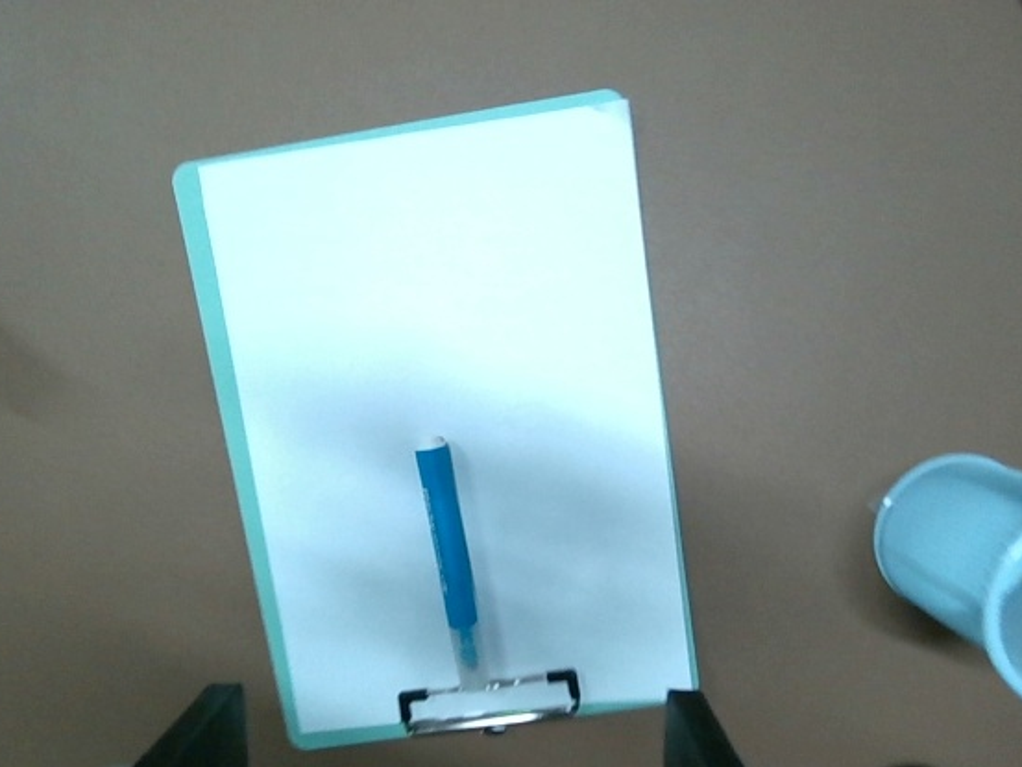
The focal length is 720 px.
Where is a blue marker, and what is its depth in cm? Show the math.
Location: (437, 472)
Edges: (430, 441), (474, 683)
Size in the image = sqrt((474 - 430)^2 + (683 - 441)^2) = 246 px
Actual size ≈ 13.0 cm
Distance from the camera = focal length * actual size / size in the image = 720 * 13.0 / 246 = 38.0 cm
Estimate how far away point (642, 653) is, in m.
0.372
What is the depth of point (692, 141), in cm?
34.0
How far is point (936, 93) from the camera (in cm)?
33.3
